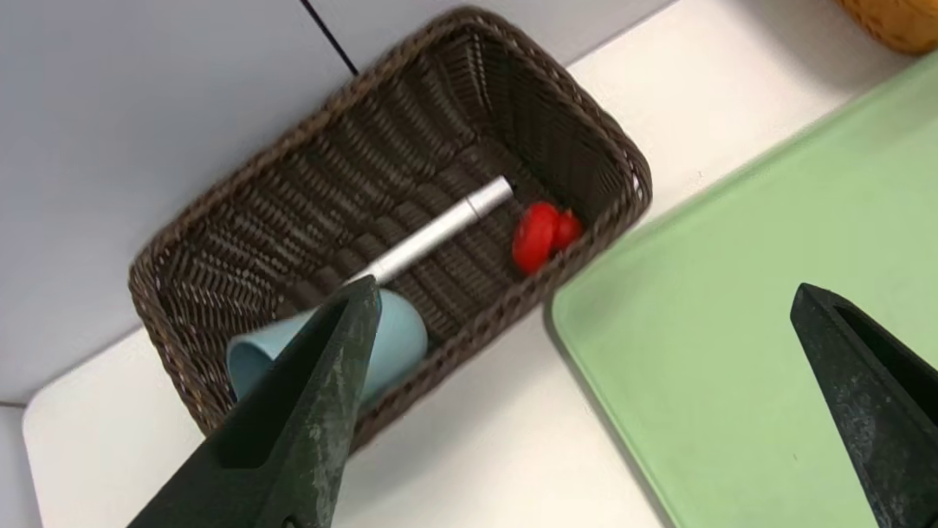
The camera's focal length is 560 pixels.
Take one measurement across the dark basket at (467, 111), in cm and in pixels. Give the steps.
Real size ≈ 30.4 cm
Edge pixels: (183, 399), (576, 84)
Size in pixels = √((576 - 183)² + (399 - 84)²) = 504 px
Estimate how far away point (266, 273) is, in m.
0.424
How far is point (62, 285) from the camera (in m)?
0.401
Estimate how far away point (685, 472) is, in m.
0.363
